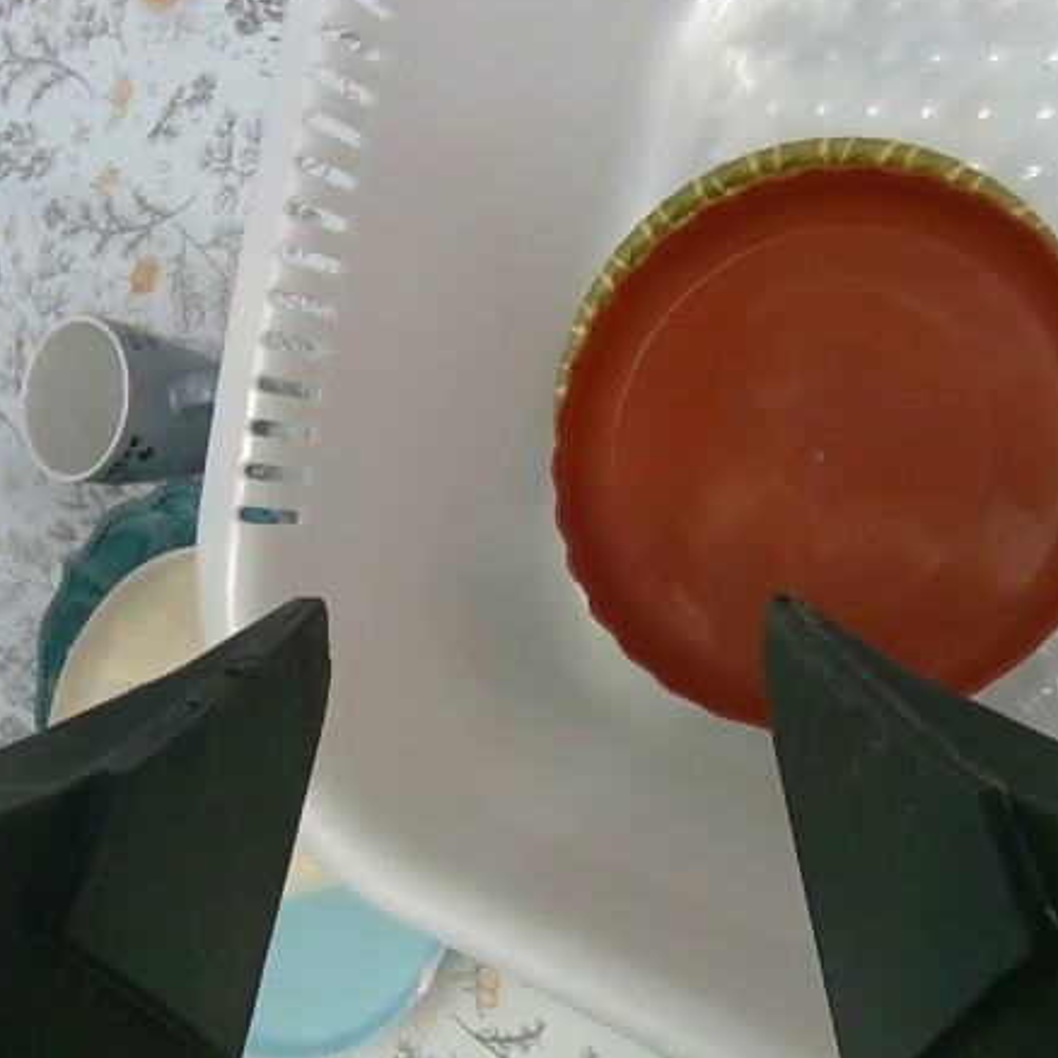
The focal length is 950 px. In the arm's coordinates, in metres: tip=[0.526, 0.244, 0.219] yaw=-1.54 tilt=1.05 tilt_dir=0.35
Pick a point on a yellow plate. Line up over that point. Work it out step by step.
Yellow plate: pixel (745, 172)
Where the gripper would land: (832, 599)
Gap right in the image ≈ -0.019 m
Gap up in the image ≈ 0.142 m
Image right, in the arm's axes = (cos(yaw), sin(yaw)) = (cos(-1.54), sin(-1.54)) = (0.031, -1.000)
Image up, in the arm's axes = (-sin(yaw), cos(yaw)) = (1.000, 0.031)
Move = gap right × image right + gap up × image up = -0.019 × (0.031, -1.000) + 0.142 × (1.000, 0.031) = (0.141, 0.023) m
Target = tip + move = (0.526, 0.244) + (0.141, 0.023) = (0.667, 0.267) m
Length of the move = √(0.141² + 0.023²) = 0.143 m
Lined up already (within 0.02 m)? 0.143 ≥ 0.02, so no
